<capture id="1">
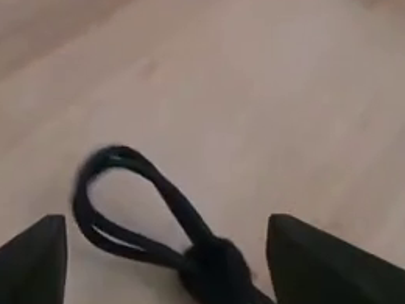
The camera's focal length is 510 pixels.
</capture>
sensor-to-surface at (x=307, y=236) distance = 97mm.
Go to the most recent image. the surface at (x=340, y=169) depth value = 211mm.
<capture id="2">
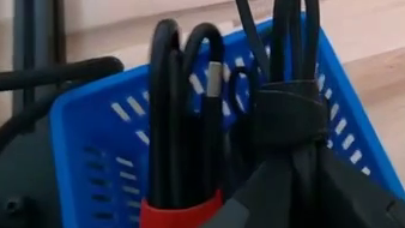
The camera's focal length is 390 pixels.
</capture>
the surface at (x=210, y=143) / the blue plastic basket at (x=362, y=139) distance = 56mm.
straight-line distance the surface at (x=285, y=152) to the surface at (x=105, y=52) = 172mm.
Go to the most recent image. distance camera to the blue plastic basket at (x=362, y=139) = 134mm.
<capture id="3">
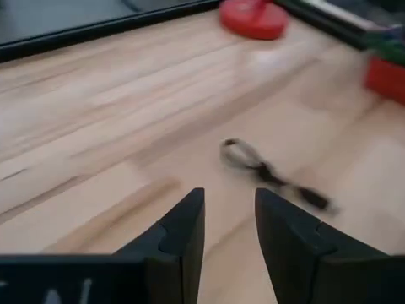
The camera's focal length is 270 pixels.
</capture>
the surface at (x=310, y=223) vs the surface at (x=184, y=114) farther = The surface at (x=184, y=114).
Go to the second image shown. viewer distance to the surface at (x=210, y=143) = 149mm.
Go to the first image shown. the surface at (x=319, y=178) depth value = 203mm.
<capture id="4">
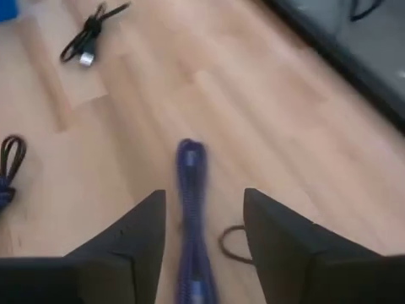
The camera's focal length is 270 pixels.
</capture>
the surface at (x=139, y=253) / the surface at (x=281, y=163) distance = 234mm.
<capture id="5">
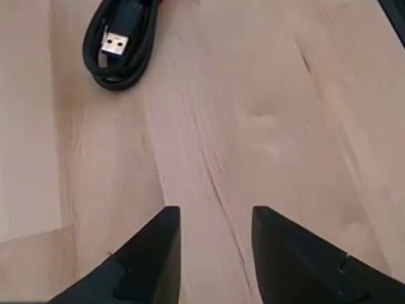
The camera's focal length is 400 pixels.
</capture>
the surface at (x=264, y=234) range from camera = 93mm.
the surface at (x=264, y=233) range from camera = 93mm.
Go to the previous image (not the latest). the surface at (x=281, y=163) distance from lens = 275mm.
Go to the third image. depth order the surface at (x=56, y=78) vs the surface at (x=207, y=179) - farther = The surface at (x=56, y=78).
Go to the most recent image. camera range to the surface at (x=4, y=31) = 246mm.
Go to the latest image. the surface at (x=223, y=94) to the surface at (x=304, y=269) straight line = 159mm.
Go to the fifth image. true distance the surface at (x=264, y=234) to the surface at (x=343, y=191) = 117mm.
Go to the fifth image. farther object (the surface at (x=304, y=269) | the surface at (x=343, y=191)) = The surface at (x=343, y=191).
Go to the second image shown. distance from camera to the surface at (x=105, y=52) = 243mm.
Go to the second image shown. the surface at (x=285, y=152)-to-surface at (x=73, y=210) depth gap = 57mm.
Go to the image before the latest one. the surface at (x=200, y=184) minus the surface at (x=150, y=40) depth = -94mm.
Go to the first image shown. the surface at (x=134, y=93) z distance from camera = 173mm.
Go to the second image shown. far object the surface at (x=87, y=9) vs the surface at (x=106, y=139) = The surface at (x=87, y=9).
